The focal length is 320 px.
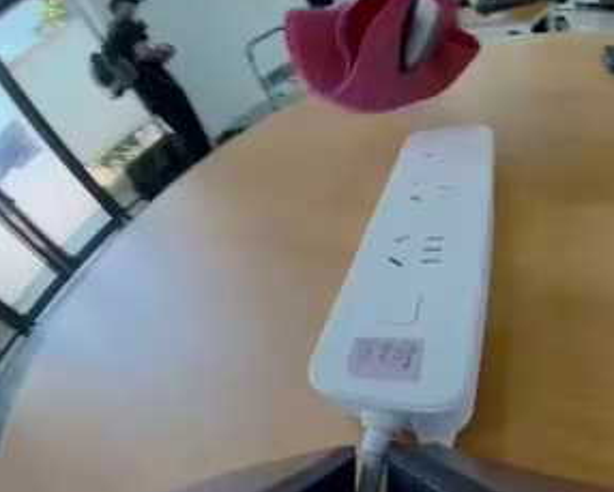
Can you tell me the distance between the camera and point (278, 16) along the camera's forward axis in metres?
4.226

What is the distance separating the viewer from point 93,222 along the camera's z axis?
11.746 ft

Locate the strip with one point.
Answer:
[419, 273]

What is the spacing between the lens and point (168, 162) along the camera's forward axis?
3.362 m

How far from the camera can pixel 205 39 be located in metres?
3.723

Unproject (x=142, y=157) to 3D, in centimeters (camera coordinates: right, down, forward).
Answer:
(-175.1, -94.4, 339.5)

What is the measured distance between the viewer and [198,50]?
3.716 metres

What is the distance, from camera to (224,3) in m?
3.734

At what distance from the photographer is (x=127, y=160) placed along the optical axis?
370.0 centimetres

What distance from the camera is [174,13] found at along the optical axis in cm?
341.8
